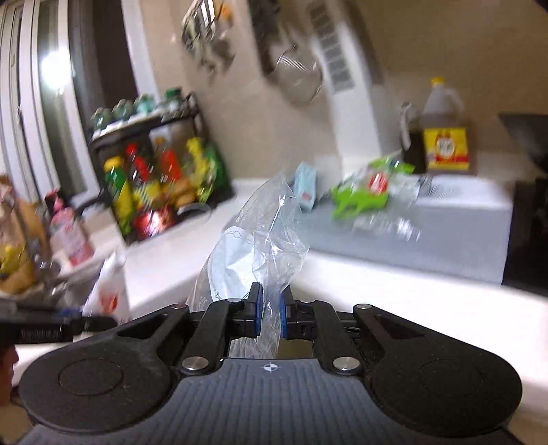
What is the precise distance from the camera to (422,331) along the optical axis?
0.224 ft

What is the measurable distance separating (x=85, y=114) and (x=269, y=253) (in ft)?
3.44

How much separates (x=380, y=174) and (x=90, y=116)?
102.2 centimetres

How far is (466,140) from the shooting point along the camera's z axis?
42.5cm

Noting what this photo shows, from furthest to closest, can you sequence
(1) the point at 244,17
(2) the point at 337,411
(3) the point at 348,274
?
(1) the point at 244,17 → (3) the point at 348,274 → (2) the point at 337,411

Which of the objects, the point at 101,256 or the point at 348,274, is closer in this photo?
the point at 348,274

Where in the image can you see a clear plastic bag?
[253, 253]

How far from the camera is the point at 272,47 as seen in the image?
517 millimetres

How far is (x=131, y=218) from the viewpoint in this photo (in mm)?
699

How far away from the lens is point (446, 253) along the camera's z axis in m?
0.25

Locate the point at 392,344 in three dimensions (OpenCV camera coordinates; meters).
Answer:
(0.033, 0.032, 0.062)

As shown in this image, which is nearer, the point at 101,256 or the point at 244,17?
the point at 244,17

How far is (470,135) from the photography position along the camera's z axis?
1.405 feet

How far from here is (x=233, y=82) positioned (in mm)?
626

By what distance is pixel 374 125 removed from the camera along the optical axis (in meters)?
0.58

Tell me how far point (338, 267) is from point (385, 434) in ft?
0.93

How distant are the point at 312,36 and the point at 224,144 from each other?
0.45m

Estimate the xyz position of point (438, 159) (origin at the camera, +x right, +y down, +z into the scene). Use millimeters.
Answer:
(382, -172, 499)
